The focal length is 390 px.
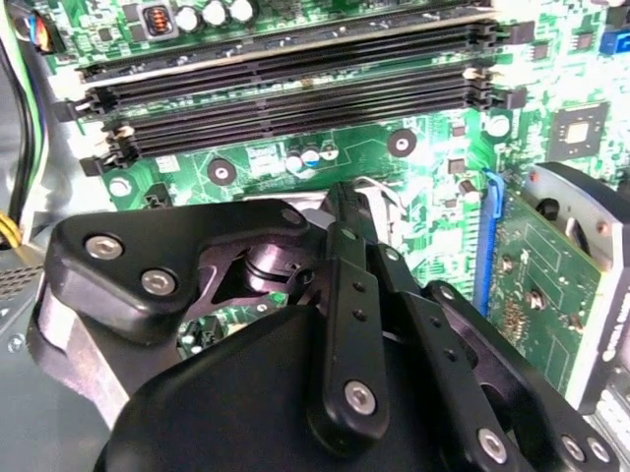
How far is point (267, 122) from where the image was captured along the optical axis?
0.481 ft

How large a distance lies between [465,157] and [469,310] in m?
0.075

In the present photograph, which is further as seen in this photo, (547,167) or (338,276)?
(547,167)

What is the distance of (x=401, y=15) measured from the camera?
12.5 centimetres

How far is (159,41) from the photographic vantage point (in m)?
0.136

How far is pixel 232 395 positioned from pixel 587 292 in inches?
4.22

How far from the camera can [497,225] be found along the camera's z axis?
0.167 meters

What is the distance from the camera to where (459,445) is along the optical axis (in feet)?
0.214

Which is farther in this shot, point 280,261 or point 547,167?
point 547,167

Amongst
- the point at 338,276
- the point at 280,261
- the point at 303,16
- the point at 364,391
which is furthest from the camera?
the point at 303,16

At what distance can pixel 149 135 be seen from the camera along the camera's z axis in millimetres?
148

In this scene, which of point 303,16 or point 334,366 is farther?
point 303,16

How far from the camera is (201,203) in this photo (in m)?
0.171

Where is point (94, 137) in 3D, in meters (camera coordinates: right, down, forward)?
(-0.077, -0.034, 0.136)

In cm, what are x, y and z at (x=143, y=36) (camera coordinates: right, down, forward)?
(-5.9, -6.9, 13.4)

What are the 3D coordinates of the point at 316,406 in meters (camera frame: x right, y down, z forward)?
(0.000, 0.028, 0.063)

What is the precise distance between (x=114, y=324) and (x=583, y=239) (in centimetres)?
13.2

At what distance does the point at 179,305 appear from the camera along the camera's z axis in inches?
2.77

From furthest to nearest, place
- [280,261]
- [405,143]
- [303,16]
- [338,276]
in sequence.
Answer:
[405,143] > [303,16] > [280,261] > [338,276]

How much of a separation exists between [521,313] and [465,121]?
8.1 cm

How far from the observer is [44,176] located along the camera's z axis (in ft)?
0.557

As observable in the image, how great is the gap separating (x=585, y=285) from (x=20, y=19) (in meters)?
0.193

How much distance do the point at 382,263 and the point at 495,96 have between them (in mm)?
75
